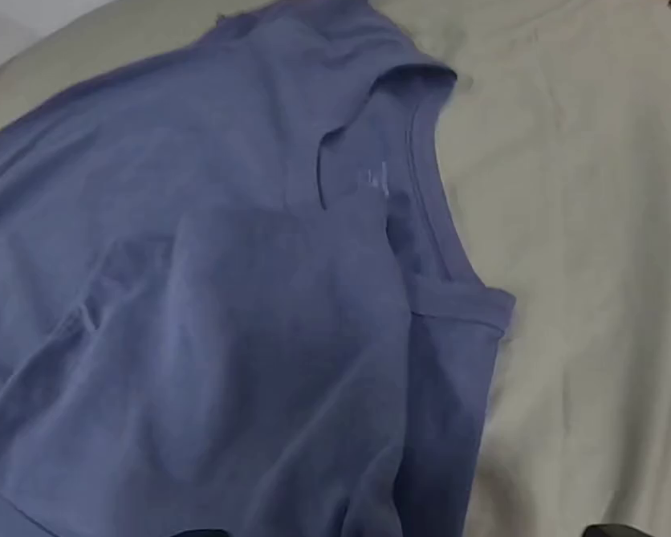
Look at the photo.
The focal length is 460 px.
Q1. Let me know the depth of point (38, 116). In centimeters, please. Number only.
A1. 49.4

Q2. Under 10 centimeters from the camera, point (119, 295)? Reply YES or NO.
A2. NO

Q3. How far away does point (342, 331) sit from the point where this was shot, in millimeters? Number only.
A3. 185

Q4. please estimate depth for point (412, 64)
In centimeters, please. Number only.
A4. 30.9

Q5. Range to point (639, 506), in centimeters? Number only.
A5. 11.6

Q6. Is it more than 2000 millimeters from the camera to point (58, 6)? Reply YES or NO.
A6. NO

